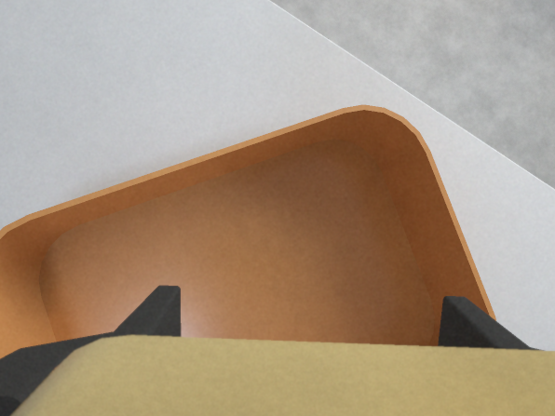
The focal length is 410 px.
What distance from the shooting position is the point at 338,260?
0.288 metres

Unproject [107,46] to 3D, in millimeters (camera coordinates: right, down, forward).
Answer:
(-119, -112, 284)

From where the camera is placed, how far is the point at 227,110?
0.290m

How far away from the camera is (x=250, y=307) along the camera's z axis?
0.278 metres

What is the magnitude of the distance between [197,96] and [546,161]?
45.97 inches

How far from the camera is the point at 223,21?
295 mm

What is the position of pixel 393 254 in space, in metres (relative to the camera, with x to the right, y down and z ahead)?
(0.083, 0.033, 0.293)

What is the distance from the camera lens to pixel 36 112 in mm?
275

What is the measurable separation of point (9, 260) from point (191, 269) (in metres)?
0.104

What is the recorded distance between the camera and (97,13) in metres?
0.284

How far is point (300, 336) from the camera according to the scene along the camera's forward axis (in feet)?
0.922

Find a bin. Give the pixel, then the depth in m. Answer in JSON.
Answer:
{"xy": [244, 245], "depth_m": 0.281}

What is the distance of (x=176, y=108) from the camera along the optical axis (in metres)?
0.286
